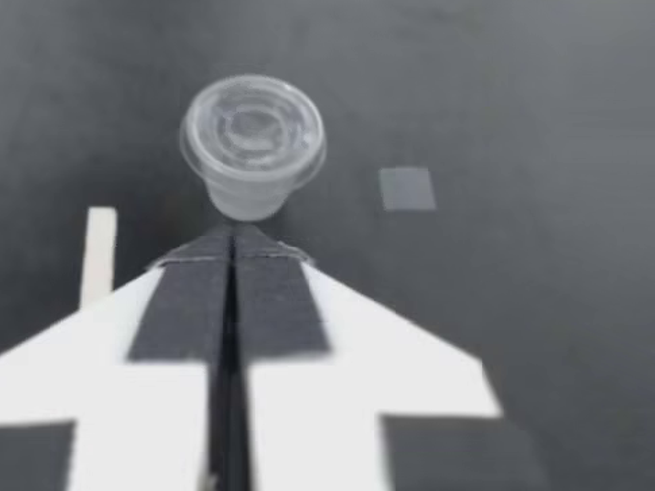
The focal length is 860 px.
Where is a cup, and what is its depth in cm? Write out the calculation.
Pixel: (251, 130)
Opposite edges: (219, 81), (289, 195)
Span in pixels = √((289 - 219)² + (195 - 81)²) = 134 px
Physical span ≈ 4.2 cm
Distance from the camera = focal length · physical span / span in pixels = 860 · 4.2 / 134 = 27.0 cm
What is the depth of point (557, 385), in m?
0.260
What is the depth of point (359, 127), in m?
0.312
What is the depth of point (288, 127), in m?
0.267
